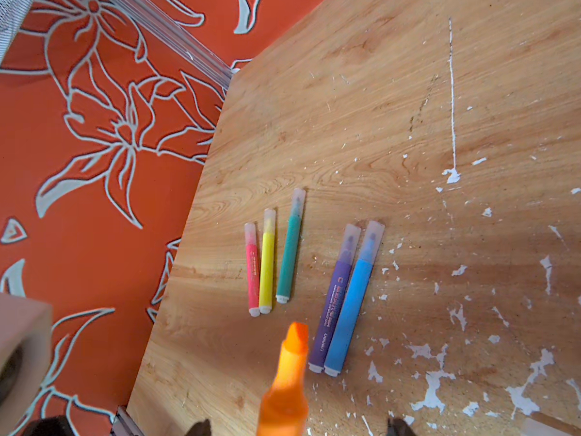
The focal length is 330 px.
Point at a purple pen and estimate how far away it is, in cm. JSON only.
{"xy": [330, 306], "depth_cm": 30.6}
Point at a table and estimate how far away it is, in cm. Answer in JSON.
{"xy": [550, 94], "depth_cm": 23.3}
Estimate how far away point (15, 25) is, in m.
0.48
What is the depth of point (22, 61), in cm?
56.5
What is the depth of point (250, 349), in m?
0.39
